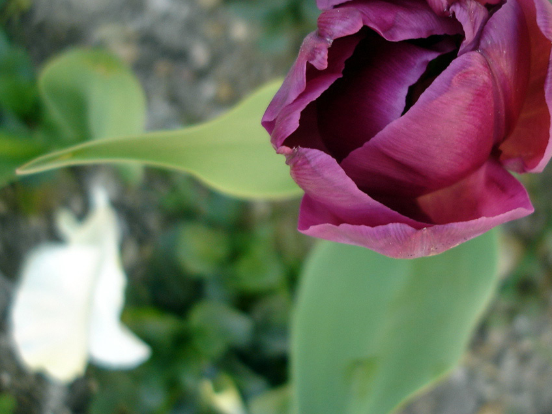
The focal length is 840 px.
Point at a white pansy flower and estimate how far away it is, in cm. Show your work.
Pixel: (76, 300)
Opposite edges: (64, 380), (96, 188)
Apparent size = sqrt((96 - 64)^2 + (380 - 188)^2) = 195 px
Physical size ≈ 5.4 cm
Distance = focal length * physical size / apparent size = 840 * 5.4 / 195 = 23.3 cm
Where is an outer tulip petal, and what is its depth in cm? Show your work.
Pixel: (435, 235)
Opposite edges: (300, 230), (527, 197)
Apparent size = sqrt((527 - 300)^2 + (230 - 197)^2) = 229 px
Physical size ≈ 4.1 cm
Distance = focal length * physical size / apparent size = 840 * 4.1 / 229 = 15.0 cm
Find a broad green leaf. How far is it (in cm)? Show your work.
Pixel: (199, 152)
Opposite edges: (18, 170), (279, 155)
Apparent size = sqrt((279 - 18)^2 + (170 - 155)^2) = 261 px
Physical size ≈ 5.7 cm
Distance = focal length * physical size / apparent size = 840 * 5.7 / 261 = 18.3 cm
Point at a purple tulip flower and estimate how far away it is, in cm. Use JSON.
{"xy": [420, 101], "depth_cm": 14.8}
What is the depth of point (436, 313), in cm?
20.2
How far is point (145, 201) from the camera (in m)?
0.293
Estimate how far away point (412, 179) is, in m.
0.159
